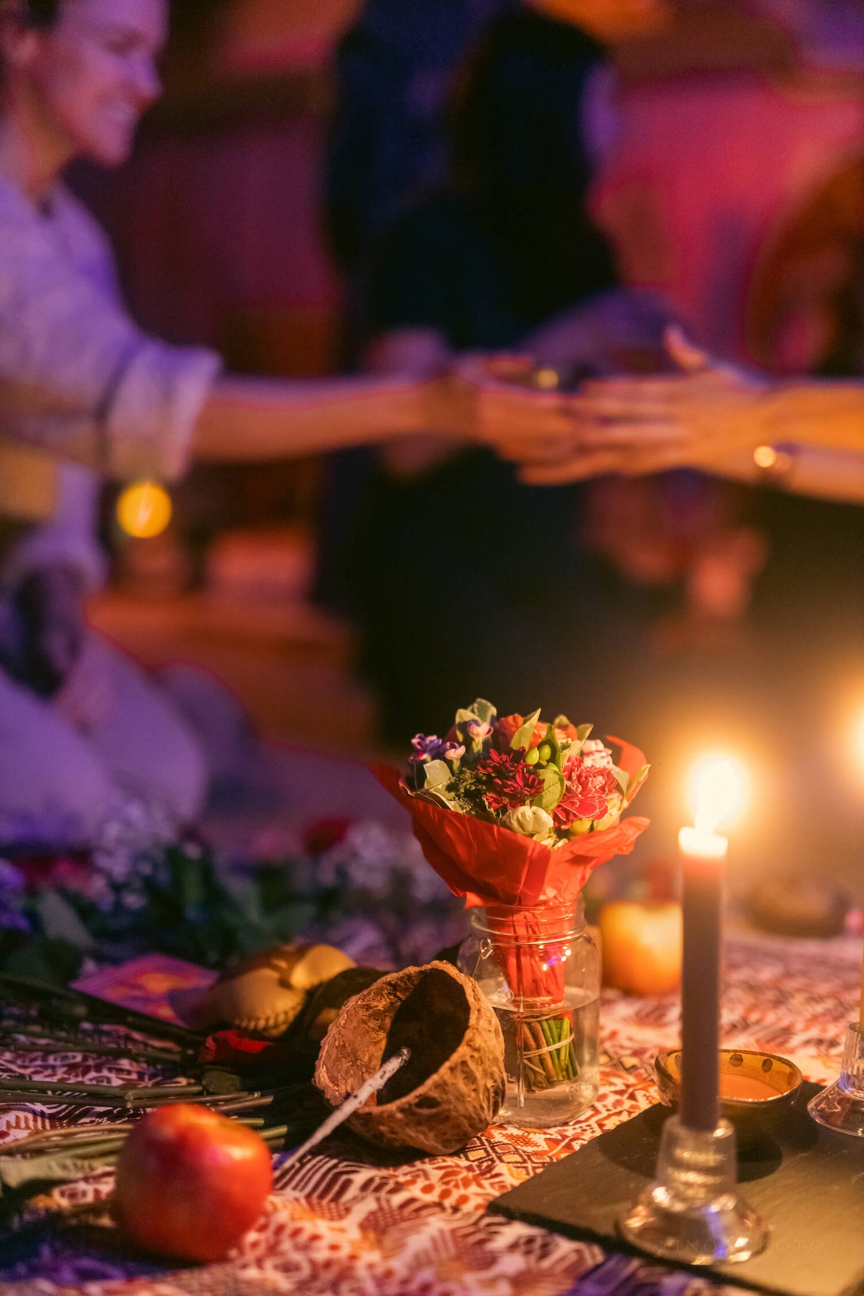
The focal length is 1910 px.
Is the red tissue paper wrapping near (516, 875)'s width under 0.3 metres? Write 1 for yes and 0 for no. Answer: 1
Guess the length of the glass mason jar near (539, 1006). I need it in m. Roughly is fine. Number only. Answer: 0.11
Judging by the image, how wide do you think the bouquet of flowers near (522, 836) is in m? Roughly is fine. Number only. Answer: 0.11
Determine whether the red apple near (191, 1182) is narrower than 0.05 metres. Write 1 for yes and 0 for no. Answer: 0
The bouquet of flowers near (522, 836) — how long is it in m? Roughly is fine. Number only. Answer: 0.19
Need depth of the bouquet of flowers near (522, 836) from the camera. I need it in m. Roughly is fine. Number only. Answer: 0.93
Estimate the actual length of the lit candle near (704, 943). I need it in m. Roughly is fine. Number only. Answer: 0.16
